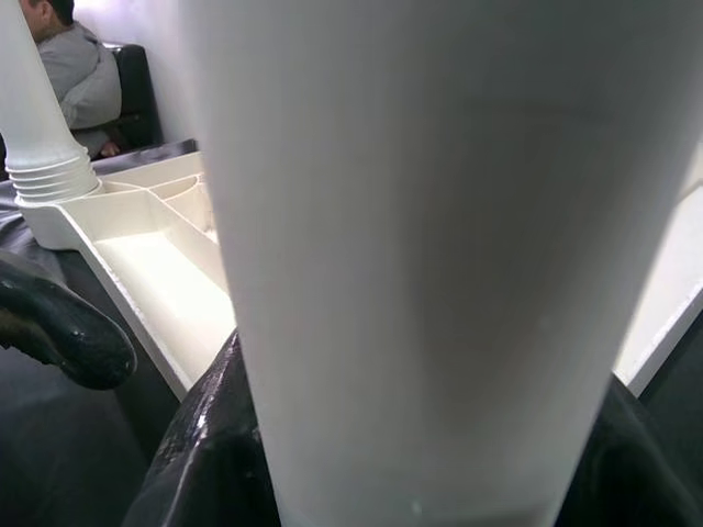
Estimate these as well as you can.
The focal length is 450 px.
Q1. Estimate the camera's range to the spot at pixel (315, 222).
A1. 5.3 centimeters.

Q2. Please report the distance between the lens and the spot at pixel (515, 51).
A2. 4.3 centimeters.

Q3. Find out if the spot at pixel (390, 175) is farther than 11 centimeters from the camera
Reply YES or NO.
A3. NO.

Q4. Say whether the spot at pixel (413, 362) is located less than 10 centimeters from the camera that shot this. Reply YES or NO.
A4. YES.

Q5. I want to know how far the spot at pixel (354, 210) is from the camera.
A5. 5.1 centimeters.

